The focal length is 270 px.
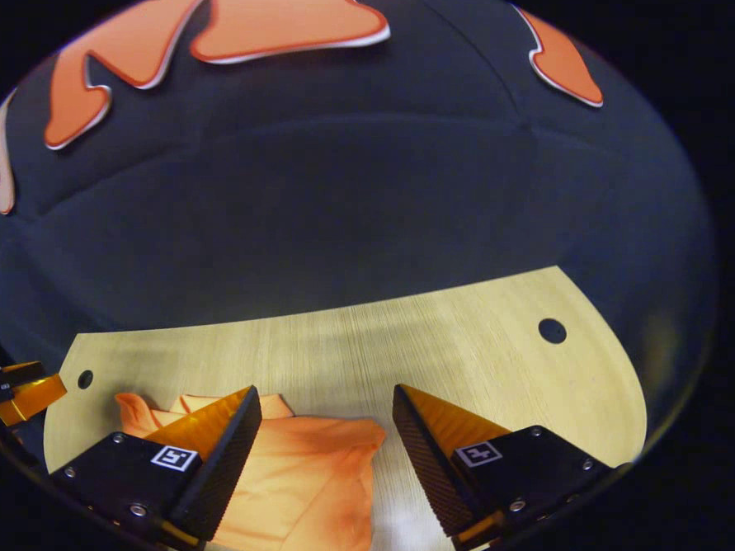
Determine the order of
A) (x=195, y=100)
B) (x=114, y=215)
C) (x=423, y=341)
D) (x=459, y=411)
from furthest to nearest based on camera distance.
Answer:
1. (x=423, y=341)
2. (x=114, y=215)
3. (x=195, y=100)
4. (x=459, y=411)

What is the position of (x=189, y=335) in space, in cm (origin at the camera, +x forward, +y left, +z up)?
(34.7, 28.6, -11.2)

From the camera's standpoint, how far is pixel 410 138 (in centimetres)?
20.8

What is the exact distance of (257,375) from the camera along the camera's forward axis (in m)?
0.296

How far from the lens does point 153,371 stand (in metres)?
0.282

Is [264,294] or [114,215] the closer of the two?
[114,215]

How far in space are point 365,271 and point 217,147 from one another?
9.31 inches

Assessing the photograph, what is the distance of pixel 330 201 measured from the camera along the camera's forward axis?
24.9 centimetres

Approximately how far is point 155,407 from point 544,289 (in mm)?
642

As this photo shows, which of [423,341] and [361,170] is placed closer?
[361,170]

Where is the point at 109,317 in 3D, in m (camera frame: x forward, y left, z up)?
(0.311, 0.479, -0.090)

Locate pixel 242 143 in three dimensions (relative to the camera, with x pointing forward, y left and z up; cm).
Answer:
(18.2, 10.1, 13.2)

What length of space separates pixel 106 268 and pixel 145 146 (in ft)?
0.758

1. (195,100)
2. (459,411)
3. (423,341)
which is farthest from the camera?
(423,341)

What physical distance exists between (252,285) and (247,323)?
9.0cm

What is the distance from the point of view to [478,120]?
0.646 feet

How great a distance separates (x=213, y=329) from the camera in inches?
14.17

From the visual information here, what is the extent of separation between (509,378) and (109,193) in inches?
20.82

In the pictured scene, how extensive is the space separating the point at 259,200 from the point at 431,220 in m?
0.186

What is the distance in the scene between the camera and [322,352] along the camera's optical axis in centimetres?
32.7

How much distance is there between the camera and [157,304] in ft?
1.028

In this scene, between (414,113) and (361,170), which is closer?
(414,113)

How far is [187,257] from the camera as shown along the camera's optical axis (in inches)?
10.38
